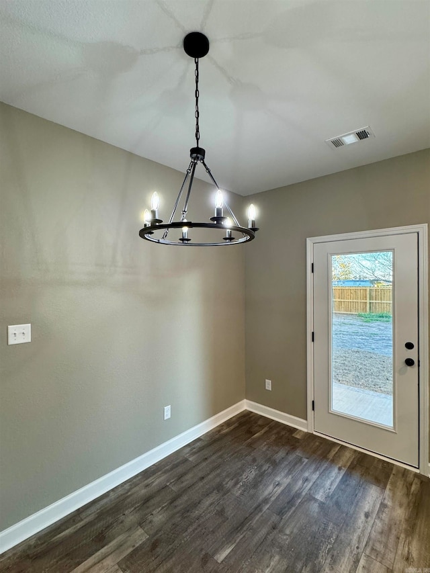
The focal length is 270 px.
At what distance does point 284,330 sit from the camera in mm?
3215

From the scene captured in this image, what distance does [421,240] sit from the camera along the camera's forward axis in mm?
2330

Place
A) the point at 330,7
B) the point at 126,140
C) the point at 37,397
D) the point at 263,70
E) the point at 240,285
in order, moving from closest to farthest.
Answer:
the point at 330,7 < the point at 263,70 < the point at 37,397 < the point at 126,140 < the point at 240,285

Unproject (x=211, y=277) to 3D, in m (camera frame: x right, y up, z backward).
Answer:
(-0.03, 0.11, -3.13)

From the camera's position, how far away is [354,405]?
2.71m

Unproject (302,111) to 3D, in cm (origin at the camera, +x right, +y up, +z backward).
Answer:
(59, 119, -185)

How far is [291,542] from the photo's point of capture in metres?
1.72

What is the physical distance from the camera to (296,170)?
2.79 m

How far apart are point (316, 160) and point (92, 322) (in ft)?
8.01

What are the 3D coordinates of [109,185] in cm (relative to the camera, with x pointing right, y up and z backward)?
(-87, 83, -225)

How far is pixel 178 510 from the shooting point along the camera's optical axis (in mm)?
1974

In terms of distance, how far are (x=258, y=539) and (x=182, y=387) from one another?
1347mm

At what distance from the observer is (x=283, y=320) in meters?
3.23

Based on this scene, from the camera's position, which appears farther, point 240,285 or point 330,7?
point 240,285

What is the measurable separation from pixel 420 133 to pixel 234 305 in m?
2.36

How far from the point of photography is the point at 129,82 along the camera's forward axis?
5.20 feet

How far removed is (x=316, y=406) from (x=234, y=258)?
1.93 metres

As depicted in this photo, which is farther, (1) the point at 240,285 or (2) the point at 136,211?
(1) the point at 240,285

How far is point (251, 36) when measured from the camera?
1.30m

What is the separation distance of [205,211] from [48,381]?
2.15 meters

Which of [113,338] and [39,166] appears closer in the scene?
[39,166]

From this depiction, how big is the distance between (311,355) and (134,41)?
9.63ft

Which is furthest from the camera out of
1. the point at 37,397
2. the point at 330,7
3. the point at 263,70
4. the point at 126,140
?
the point at 126,140
